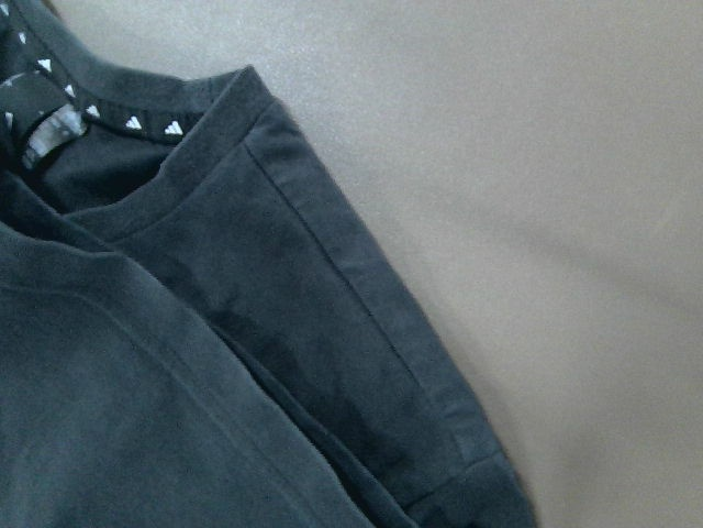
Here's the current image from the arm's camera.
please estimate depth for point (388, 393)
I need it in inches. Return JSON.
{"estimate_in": 6.4}

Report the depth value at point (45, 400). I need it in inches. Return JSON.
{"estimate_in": 7.0}

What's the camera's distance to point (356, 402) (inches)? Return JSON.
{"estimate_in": 6.5}

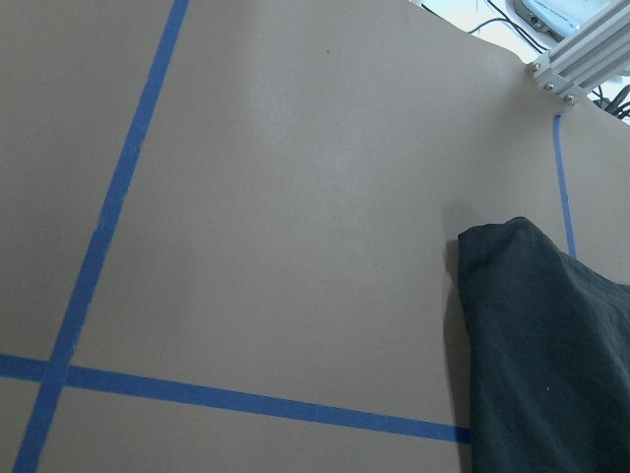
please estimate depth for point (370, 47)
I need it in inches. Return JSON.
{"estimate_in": 16.2}

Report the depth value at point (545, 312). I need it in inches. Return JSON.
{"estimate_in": 14.4}

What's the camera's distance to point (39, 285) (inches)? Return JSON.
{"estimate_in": 9.2}

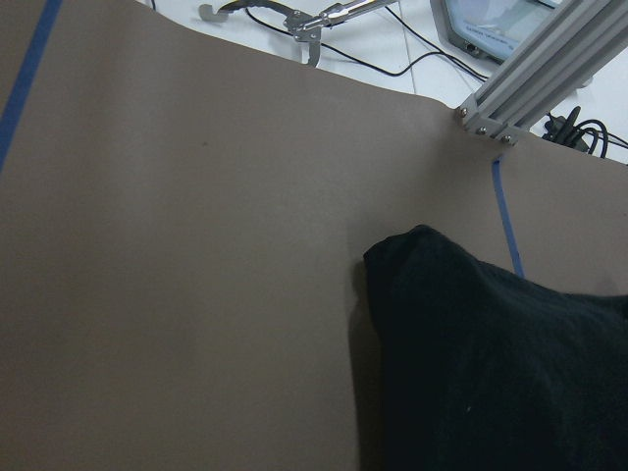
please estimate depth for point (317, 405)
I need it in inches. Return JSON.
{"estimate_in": 10.9}

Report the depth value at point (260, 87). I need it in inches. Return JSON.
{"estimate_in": 14.9}

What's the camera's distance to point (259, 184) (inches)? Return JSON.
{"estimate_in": 13.2}

